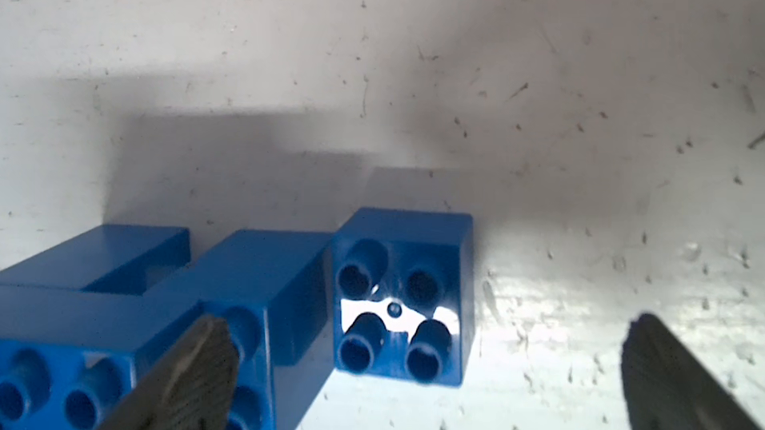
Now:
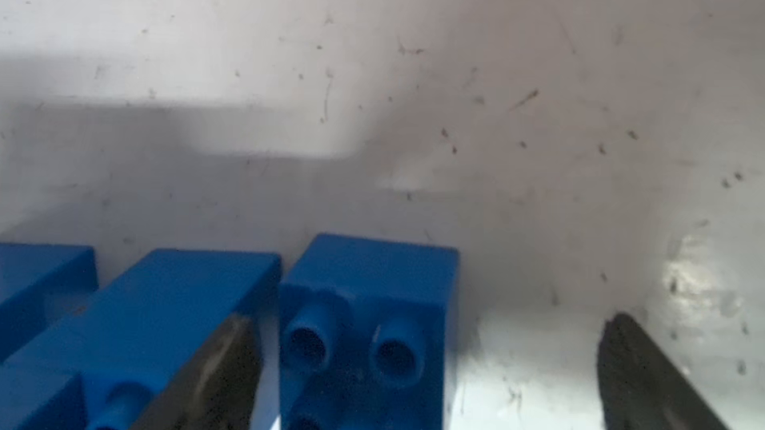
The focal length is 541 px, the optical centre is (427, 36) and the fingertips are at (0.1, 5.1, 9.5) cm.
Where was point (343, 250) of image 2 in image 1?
[380, 217]
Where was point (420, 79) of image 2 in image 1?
[436, 79]
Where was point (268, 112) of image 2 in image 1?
[319, 111]
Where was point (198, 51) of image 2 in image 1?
[265, 66]
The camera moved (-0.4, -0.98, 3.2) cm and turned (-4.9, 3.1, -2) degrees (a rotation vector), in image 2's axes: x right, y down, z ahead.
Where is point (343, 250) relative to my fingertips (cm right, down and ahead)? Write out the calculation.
Match in image 1: (380, 217)
Lens distortion: small
With the camera's turn undone = (380, 217) rotated by (4.9, -3.1, 2) degrees = (346, 166)
Shift in y = 166 − 250 = -84 px
Pixels from centre = 166 − 36 = 130 px
Depth = (focal length × move down − pixels from centre × move ahead) / shift = (541 × (-0.98) − 130 × 3.2) / (-84) = (-530.18 − 416) / (-84) = -946.18 / (-84) = 11.3 cm
Right of the camera ≈ -1.8 cm
Down from the camera ≈ 4.2 cm
Offset = (right, down, depth) − fingertips = (-1.8, 4.2, 11.3) − (0.1, 5.1, 9.5) = (-1.9, -0.9, 1.8) cm
Between the fingers? no
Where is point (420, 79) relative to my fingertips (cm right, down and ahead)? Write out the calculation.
Match in image 1: (436, 79)
Lens distortion: small
With the camera's turn undone = (436, 79) rotated by (4.9, -3.1, 2) degrees = (406, 32)
Shift in y = 32 − 79 = -47 px
Pixels from centre = 32 − 36 = -4 px
Depth = (focal length × move down − pixels from centre × move ahead) / shift = (541 × (-0.98) − (-4) × 3.2) / (-47) = (-530.18 − (-12.8)) / (-47) = -517.38 / (-47) = 11.0 cm
Right of the camera = (x − centre x) × depth / focal length = (420 − 427) × 11.0 / 541 = -0.1 cm
Down from the camera = (y − centre y) × depth / focal length = (79 − 36) × 11.0 / 541 = 0.9 cm
Offset = (right, down, depth) − fingertips = (-0.1, 0.9, 11.0) − (0.1, 5.1, 9.5) = (-0.2, -4.2, 1.5) cm
Between the fingers? no
